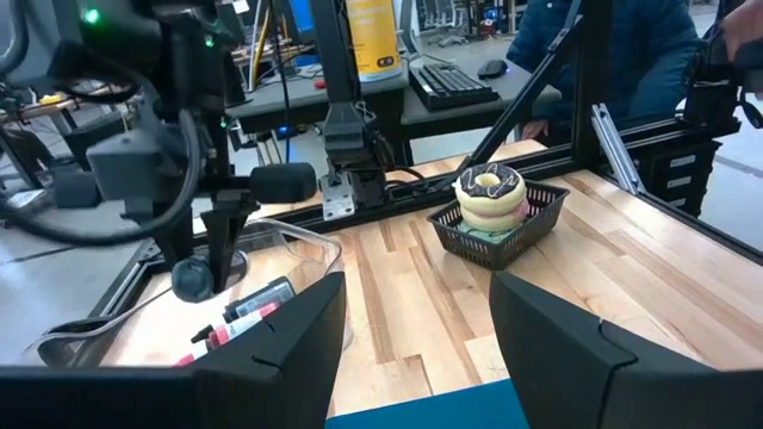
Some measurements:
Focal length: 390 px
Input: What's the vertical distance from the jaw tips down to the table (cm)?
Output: 23.4 centimetres
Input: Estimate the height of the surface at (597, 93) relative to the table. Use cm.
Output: 12.0 centimetres
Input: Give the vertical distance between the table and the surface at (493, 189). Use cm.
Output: 8.9 centimetres
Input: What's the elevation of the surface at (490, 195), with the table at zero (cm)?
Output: 8.6 centimetres
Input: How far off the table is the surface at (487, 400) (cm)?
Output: 6.0 centimetres
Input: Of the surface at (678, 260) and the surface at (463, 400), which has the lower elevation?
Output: the surface at (678, 260)
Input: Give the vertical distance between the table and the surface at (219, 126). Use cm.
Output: 24.3 centimetres
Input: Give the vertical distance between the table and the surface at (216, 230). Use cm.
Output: 17.3 centimetres
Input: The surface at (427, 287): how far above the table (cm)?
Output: 0.0 centimetres
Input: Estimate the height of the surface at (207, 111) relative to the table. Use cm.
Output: 25.6 centimetres
